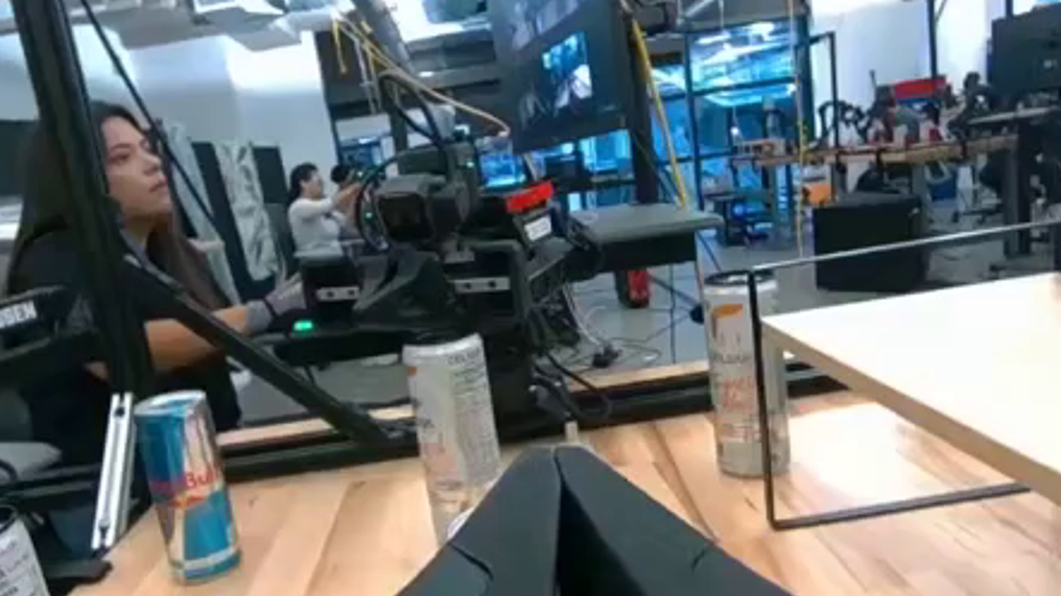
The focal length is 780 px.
(1) Hey, how wide's the tall can seen at x=176, y=432? Answer in cm. Digits only.
Solution: 5.0
(2) Please tell me the depth of the tall can seen at x=176, y=432 as seen from the camera. Answer in cm. Digits only.
Solution: 54.1
